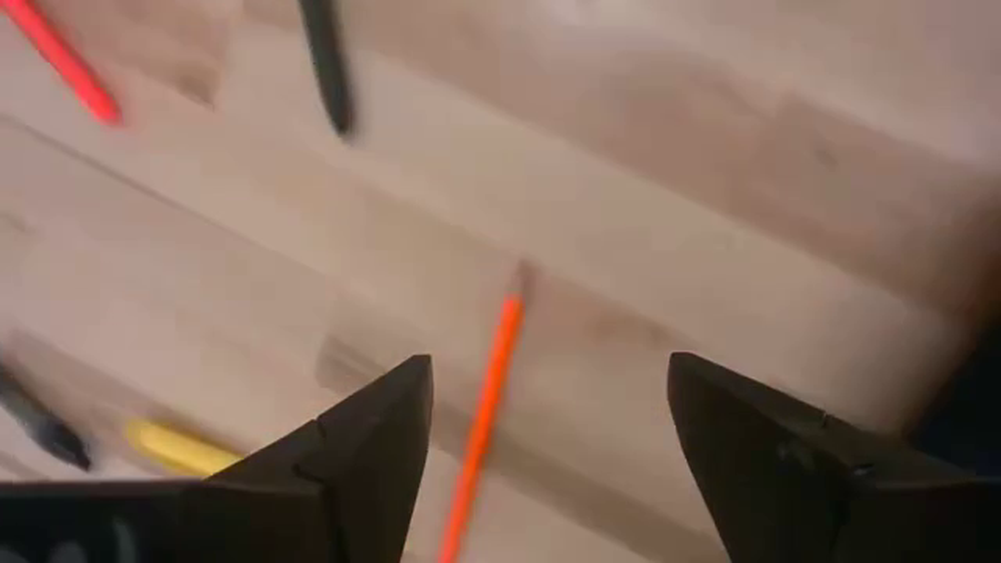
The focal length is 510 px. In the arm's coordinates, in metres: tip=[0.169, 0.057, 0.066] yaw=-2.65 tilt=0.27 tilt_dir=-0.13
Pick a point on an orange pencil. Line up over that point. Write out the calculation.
Orange pencil: at (505, 337)
Spot straight below the gripper: (578, 292)
Error right in the picture ≈ -0.026 m
Error up in the picture ≈ -0.018 m
Picture right, in the arm's axes = (cos(yaw), sin(yaw)) = (cos(-2.65), sin(-2.65)) = (-0.882, -0.472)
Picture up, in the arm's axes = (-sin(yaw), cos(yaw)) = (0.472, -0.882)
Move = error right × picture right + error up × picture up = -0.026 × (-0.882, -0.472) + (-0.018) × (0.472, -0.882) = (0.014, 0.028) m
Goal = tip + move = (0.169, 0.057) + (0.014, 0.028) = (0.183, 0.085) m
Distance to move = √(0.014² + 0.028²) = 0.031 m
Lined up already (within 0.02 m)? 0.031 ≥ 0.02, so no
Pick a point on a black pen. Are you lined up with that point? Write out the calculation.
Black pen: at (50, 432)
Spot straight below the gripper: (578, 292)
Error right in the picture ≈ -0.250 m
Error up in the picture ≈ -0.079 m
Picture right, in the arm's axes = (cos(yaw), sin(yaw)) = (cos(-2.65), sin(-2.65)) = (-0.882, -0.472)
Picture up, in the arm's axes = (-sin(yaw), cos(yaw)) = (0.472, -0.882)
Move = error right × picture right + error up × picture up = -0.250 × (-0.882, -0.472) + (-0.079) × (0.472, -0.882) = (0.183, 0.188) m
Goal = tip + move = (0.169, 0.057) + (0.183, 0.188) = (0.352, 0.245) m
Distance to move = √(0.183² + 0.188²) = 0.262 m
Lined up (within 0.02 m)? 0.262 ≥ 0.02, so no
